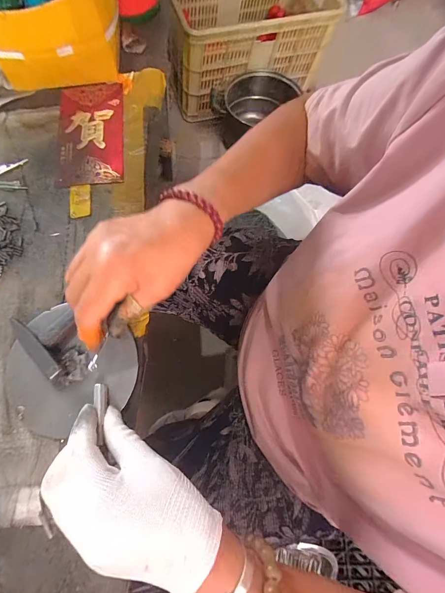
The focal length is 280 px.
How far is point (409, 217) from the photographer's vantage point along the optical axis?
0.733 feet

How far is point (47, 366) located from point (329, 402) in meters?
0.260

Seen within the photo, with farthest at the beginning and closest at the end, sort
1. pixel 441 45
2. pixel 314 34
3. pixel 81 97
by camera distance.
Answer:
pixel 314 34, pixel 81 97, pixel 441 45

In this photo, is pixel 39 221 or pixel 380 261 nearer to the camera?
pixel 380 261

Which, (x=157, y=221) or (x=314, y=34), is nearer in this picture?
(x=157, y=221)

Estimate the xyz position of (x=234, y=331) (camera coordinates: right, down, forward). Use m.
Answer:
(0.013, 0.062, 0.505)

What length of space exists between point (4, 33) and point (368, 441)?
1.857 ft

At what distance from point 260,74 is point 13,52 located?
0.967 m

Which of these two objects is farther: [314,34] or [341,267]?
[314,34]

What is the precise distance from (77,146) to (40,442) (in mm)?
349

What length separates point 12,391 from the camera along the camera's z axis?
24.6cm

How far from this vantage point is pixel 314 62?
109.8 cm

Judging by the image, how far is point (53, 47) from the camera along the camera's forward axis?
0.326 meters

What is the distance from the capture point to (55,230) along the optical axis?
308 millimetres

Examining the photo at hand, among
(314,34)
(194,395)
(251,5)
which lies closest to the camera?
(194,395)

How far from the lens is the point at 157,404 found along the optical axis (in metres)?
0.810

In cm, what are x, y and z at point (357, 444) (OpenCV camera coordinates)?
(10.3, 11.9, 24.7)

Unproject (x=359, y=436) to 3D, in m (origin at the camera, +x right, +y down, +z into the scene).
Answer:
(0.104, 0.112, 0.245)

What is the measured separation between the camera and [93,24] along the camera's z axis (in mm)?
318

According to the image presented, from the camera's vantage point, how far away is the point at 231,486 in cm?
38.1

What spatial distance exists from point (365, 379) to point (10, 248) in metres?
0.382

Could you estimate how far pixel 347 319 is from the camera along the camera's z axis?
0.860 feet

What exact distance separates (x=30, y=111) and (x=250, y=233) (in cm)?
37.5
